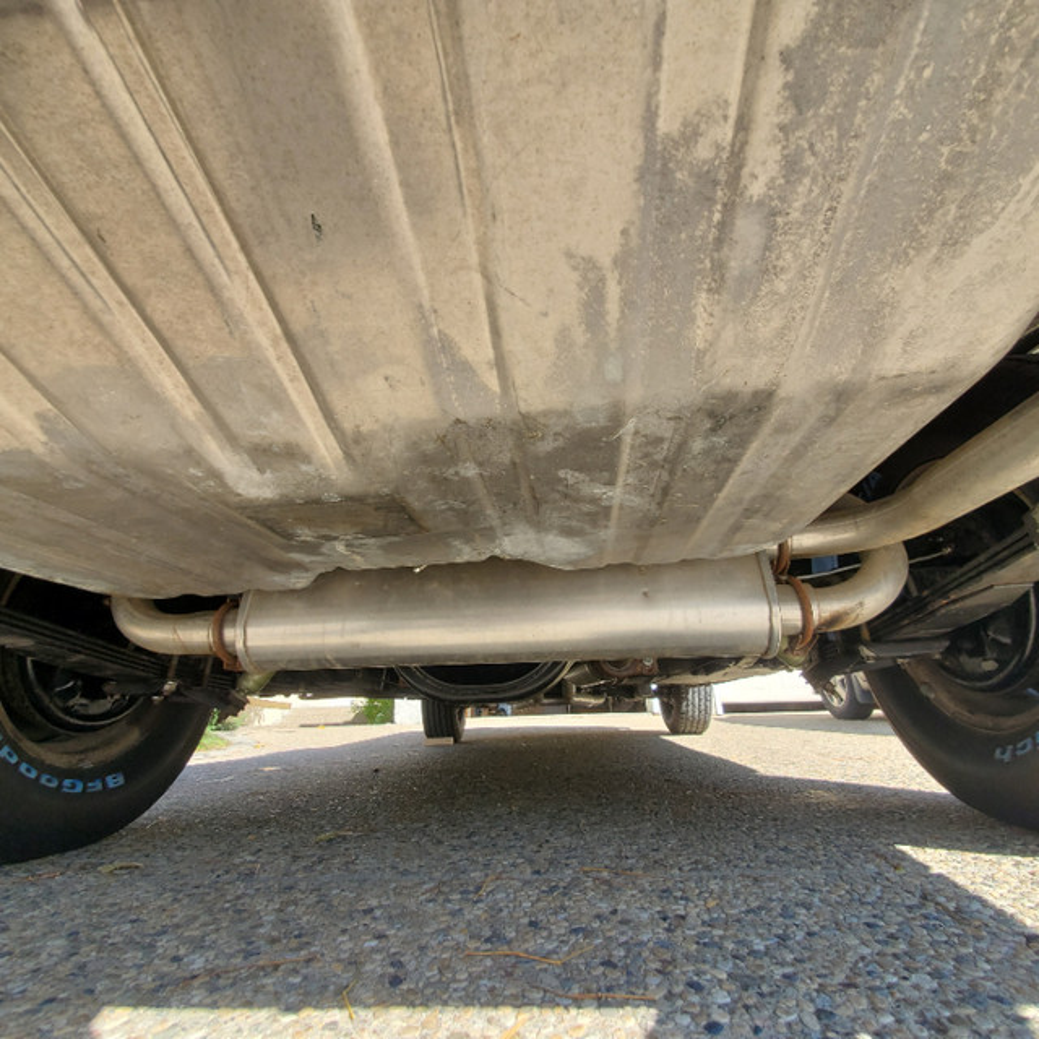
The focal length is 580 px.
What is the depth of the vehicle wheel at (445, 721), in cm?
365.4
